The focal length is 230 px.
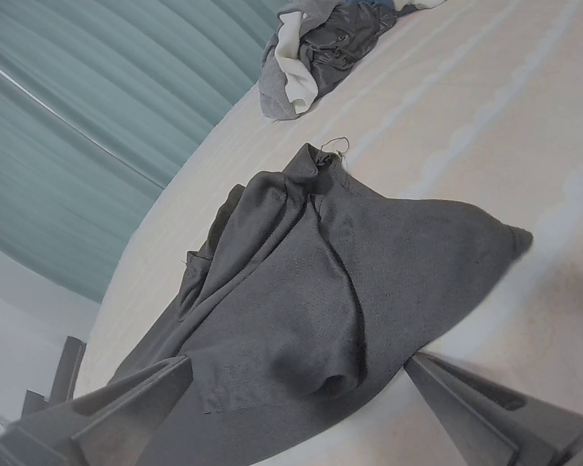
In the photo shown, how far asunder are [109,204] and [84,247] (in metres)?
0.55

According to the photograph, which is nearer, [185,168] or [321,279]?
[321,279]

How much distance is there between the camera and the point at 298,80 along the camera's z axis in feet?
1.02

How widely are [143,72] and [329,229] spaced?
5.584 feet

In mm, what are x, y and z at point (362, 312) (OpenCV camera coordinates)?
(35, 39, 108)

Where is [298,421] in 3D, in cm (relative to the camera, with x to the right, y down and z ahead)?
(0.3, 9.2, 9.5)

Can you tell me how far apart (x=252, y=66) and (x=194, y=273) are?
1.59m

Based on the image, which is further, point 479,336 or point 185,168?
point 185,168

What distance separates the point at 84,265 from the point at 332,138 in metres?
2.51

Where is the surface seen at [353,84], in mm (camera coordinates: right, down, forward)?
(82, -198, 276)

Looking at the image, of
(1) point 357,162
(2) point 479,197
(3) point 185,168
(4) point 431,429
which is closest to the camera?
(4) point 431,429

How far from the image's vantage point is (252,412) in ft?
0.37

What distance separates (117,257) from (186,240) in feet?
6.49

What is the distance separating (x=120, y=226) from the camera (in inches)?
64.81

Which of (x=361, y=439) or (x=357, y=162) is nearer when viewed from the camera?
(x=361, y=439)

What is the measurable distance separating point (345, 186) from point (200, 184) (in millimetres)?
475

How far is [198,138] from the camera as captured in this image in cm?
148.9

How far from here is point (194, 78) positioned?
1268 millimetres

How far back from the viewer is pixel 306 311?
0.422 feet

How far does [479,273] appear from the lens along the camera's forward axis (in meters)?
0.08

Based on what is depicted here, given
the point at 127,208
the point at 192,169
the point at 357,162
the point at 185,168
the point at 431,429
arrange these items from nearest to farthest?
1. the point at 431,429
2. the point at 357,162
3. the point at 192,169
4. the point at 185,168
5. the point at 127,208

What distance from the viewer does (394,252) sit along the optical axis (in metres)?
0.12

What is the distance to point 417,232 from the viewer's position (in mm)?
111
